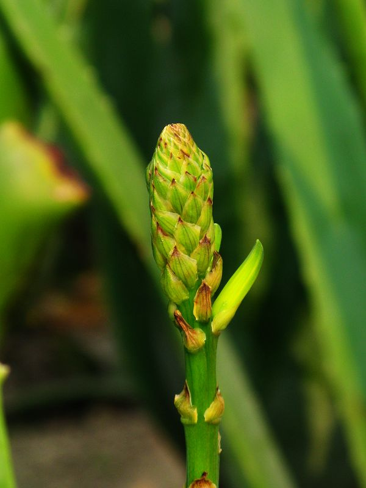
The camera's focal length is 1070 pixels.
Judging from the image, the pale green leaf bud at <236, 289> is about 2.8 cm long.
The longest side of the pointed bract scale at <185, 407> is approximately 1.2 cm.
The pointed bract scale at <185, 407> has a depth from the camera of 30.2 cm.
